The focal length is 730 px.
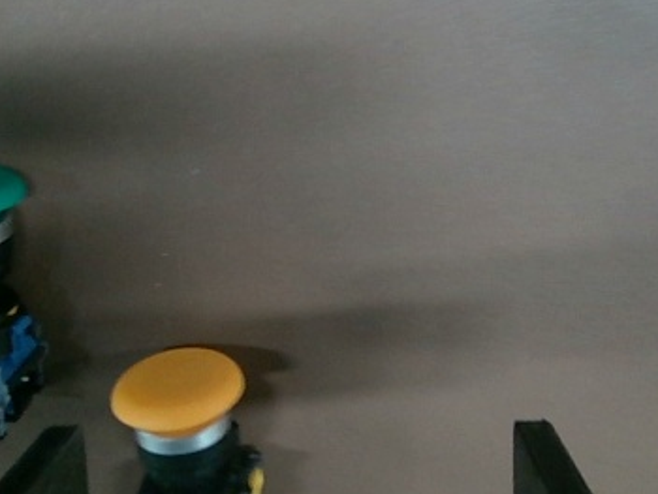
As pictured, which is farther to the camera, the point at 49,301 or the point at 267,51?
the point at 49,301

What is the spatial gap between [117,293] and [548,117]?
0.147m

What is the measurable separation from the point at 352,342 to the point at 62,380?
98 millimetres

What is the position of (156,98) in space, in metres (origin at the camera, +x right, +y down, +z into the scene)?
(-0.052, -0.045, 0.219)

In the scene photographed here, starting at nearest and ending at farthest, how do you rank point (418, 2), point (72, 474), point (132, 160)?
point (72, 474)
point (418, 2)
point (132, 160)

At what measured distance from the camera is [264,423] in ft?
0.825

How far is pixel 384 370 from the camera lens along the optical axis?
24.2 cm

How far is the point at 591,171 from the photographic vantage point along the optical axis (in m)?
0.216

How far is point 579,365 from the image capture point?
23.7 cm

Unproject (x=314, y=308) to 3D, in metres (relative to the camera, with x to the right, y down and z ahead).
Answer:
(-0.004, 0.019, 0.237)

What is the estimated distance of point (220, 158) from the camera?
22.3 cm

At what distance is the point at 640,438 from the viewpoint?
0.799ft

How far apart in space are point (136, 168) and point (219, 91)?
0.036 meters

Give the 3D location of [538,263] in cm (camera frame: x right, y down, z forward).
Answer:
(6.5, 0.5, 22.7)

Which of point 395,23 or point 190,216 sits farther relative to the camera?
point 190,216

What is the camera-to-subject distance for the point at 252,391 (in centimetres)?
24.8

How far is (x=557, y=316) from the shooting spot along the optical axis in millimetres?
232

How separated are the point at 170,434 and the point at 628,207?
152mm

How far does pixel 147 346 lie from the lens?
0.246m

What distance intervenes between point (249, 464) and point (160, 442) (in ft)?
0.120

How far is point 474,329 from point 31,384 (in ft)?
0.468

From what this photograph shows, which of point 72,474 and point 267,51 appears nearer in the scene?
point 72,474

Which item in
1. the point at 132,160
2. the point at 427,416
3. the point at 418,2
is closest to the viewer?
the point at 418,2
